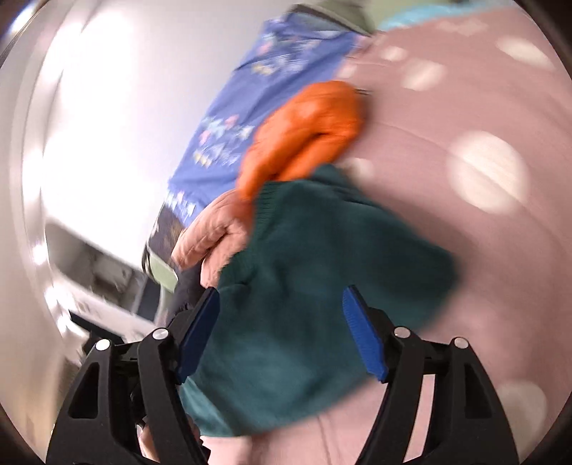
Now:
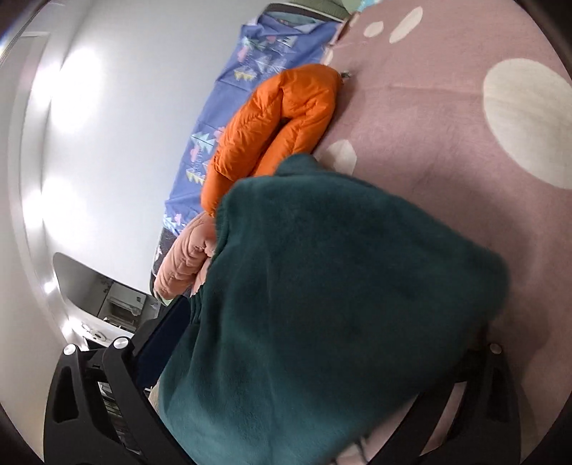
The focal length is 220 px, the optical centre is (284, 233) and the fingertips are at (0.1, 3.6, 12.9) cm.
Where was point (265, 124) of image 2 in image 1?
[304, 136]
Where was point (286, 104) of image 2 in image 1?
[325, 125]
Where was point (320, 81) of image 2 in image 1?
[353, 111]
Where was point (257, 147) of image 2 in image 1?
[291, 151]
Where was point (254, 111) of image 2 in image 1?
[298, 125]
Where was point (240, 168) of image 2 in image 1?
[276, 165]
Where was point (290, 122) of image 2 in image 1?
[321, 136]
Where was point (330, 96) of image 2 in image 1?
[359, 124]
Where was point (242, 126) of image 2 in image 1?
[285, 134]
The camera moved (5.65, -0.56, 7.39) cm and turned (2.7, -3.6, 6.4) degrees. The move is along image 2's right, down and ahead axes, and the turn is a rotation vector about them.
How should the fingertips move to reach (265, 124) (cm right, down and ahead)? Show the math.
Same point in image 1: (304, 136)
Lens distortion: too large to triangulate
Depth: about 23.5 cm
Right of the camera: about -2.3 cm
Down from the camera: about -12.8 cm
Offset = (right, down, depth) - fingertips = (-2.3, -12.8, 23.5) - (0.1, 3.6, 12.9) = (-2.4, -16.4, 10.6) cm
Between the fingers? no
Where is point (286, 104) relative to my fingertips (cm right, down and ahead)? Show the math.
Same point in image 1: (325, 125)
Lens distortion: significant, but it mostly cancels in the depth
Corrected for the turn = (325, 125) rotated by (-2.7, 3.6, -6.4) degrees = (327, 132)
Disparity in x = 327 - 286 = 41 px
Pixels from centre = 327 - 284 = 43 px
Depth = (focal length * move right - pixels from centre * move ahead) / disparity = (220 * 5.65 - 43 * 7.39) / 41 = (1243 - 317.77) / 41 = 925.23 / 41 = 22.6 cm
Right of the camera: about 0.2 cm
Down from the camera: about -15.2 cm
Offset = (right, down, depth) - fingertips = (0.2, -15.2, 22.6) - (0.1, 3.6, 12.9) = (0.1, -18.8, 9.7) cm
Between the fingers? no
